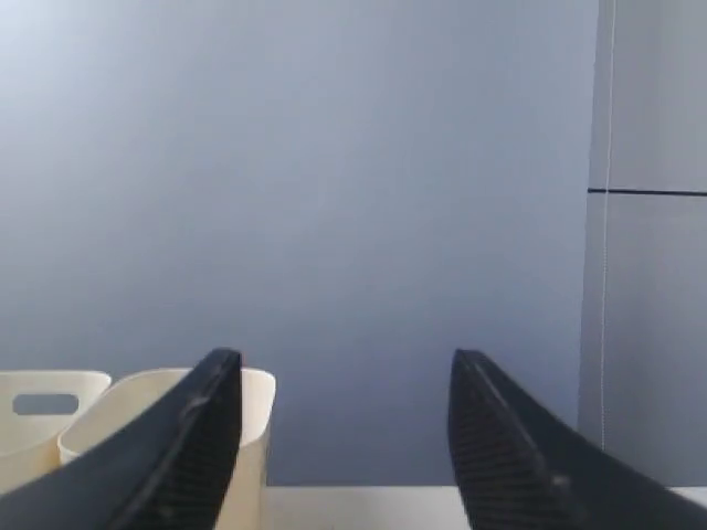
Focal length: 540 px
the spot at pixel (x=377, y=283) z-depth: 977 mm
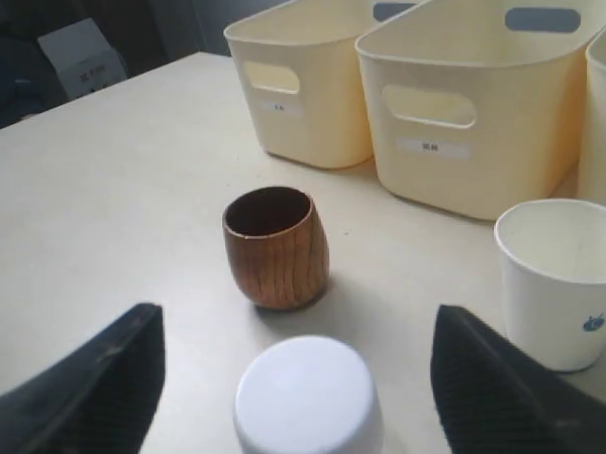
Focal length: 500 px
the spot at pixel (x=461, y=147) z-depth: 388 mm
